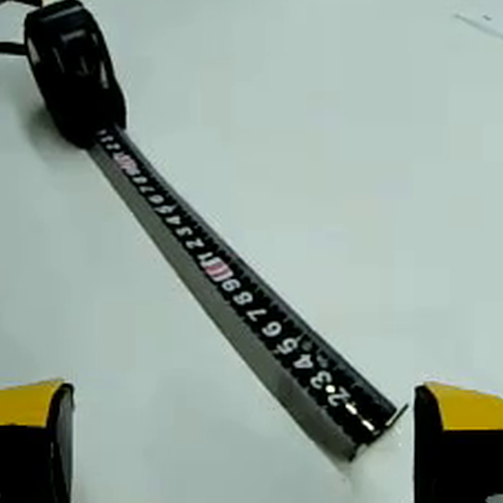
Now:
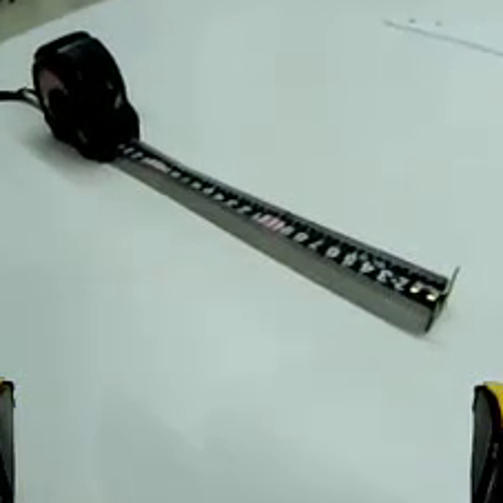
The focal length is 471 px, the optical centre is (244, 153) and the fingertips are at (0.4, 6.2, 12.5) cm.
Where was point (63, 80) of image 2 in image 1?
[43, 54]
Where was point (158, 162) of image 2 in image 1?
[130, 161]
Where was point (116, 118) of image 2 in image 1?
[101, 100]
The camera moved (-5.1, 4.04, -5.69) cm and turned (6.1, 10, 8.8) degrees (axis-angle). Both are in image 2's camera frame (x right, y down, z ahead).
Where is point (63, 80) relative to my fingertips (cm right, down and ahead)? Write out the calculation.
Same point in image 1: (43, 54)
Lens distortion: large, but it mostly cancels out here
With the camera's turn undone = (43, 54) rotated by (-6.1, -10, -8.8) degrees = (-70, 139)
Disparity in x = -70 - 63 = -133 px
Pixels from centre = -70 - 244 = -314 px
Depth = (focal length × move right - pixels from centre × move ahead) / disparity = (471 × (-5.1) - (-314) × (-5.69)) / (-133) = (-2402.1 - 1786.66) / (-133) = -4188.76 / (-133) = 31.5 cm
Right of the camera ≈ -12.9 cm
Down from the camera ≈ -5.2 cm
Offset = (right, down, depth) - fingertips = (-12.9, -5.2, 31.5) - (0.4, 6.2, 12.5) = (-13.3, -11.4, 19.0) cm
Would closing now pinch that exact spot? no
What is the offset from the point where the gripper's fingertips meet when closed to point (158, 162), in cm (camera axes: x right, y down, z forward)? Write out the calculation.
Same point in image 1: (130, 161)
Lens distortion: small
With the camera's turn undone = (130, 161) rotated by (-6.1, -10, -8.8) degrees = (44, 239)
Disparity in x = 44 - 158 = -114 px
Pixels from centre = 44 - 244 = -200 px
Depth = (focal length × move right - pixels from centre × move ahead) / disparity = (471 × (-5.1) - (-200) × (-5.69)) / (-114) = (-2402.1 - 1138) / (-114) = -3540.1 / (-114) = 31.1 cm
Right of the camera = (x - centre x) × depth / focal length = (158 - 244) × 31.1 / 471 = -5.7 cm
Down from the camera = (y - centre y) × depth / focal length = (162 - 153) × 31.1 / 471 = 0.6 cm
Offset = (right, down, depth) - fingertips = (-5.7, 0.6, 31.1) - (0.4, 6.2, 12.5) = (-6.1, -5.6, 18.6) cm
Would closing now pinch that exact spot? no
